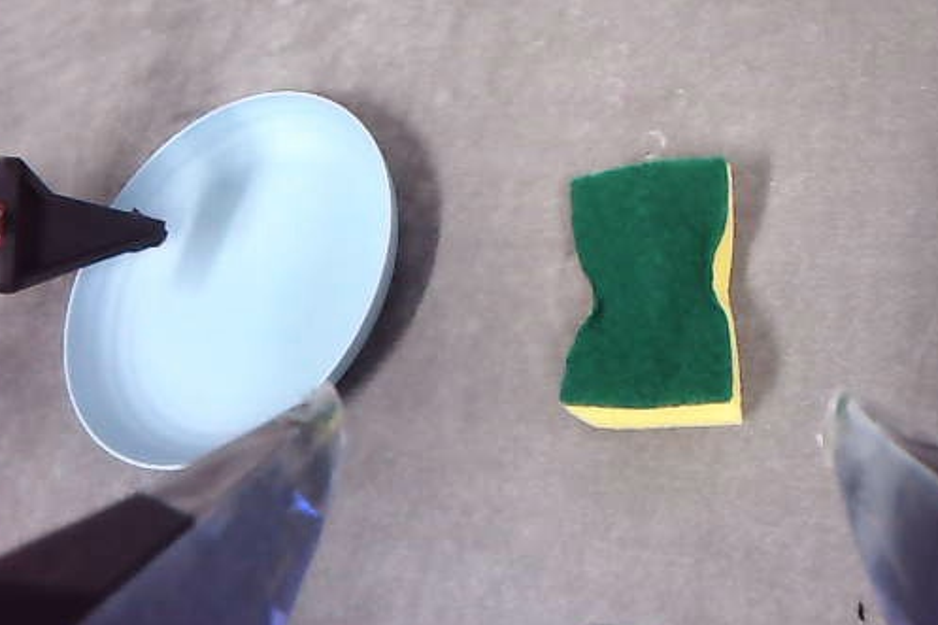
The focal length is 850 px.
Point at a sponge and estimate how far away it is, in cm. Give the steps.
Position in the image: (652, 361)
Opposite edges: (643, 164), (652, 426)
Apparent span = √((652 − 643)² + (426 − 164)²) = 262 px
Actual span ≈ 10.3 cm
Depth = focal length × actual span ÷ apparent span = 850 × 10.3 ÷ 262 = 33.4 cm
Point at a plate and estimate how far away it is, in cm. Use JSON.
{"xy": [202, 333], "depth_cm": 44.6}
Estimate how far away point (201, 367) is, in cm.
43.7
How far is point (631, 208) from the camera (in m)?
0.336
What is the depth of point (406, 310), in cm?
40.5
